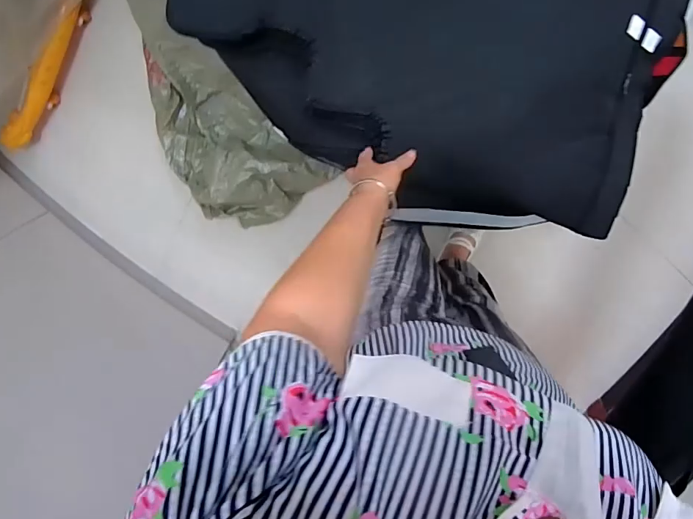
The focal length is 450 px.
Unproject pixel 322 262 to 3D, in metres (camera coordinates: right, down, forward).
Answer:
(-0.023, 0.003, 0.432)

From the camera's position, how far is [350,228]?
0.490 metres

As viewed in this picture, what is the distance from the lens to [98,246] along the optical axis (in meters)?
1.452

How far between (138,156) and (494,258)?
1.122 m

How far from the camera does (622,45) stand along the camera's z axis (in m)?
0.552

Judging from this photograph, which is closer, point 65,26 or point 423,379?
point 423,379

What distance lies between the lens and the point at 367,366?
0.919 feet

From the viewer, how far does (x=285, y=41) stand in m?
0.651

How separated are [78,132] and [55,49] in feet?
1.034

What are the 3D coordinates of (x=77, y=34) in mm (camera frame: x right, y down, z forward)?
(-892, -682, 1122)

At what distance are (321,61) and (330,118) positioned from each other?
0.098m

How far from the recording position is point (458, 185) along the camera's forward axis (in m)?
0.641

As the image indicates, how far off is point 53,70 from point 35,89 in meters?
0.093

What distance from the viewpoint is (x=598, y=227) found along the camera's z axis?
0.724 m

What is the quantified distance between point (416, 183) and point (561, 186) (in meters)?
0.234

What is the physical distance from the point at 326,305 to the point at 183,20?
1.653ft

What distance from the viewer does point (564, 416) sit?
0.943 ft

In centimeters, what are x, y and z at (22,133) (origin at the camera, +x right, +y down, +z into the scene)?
(-113.7, -39.6, 121.6)

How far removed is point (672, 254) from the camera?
1283mm
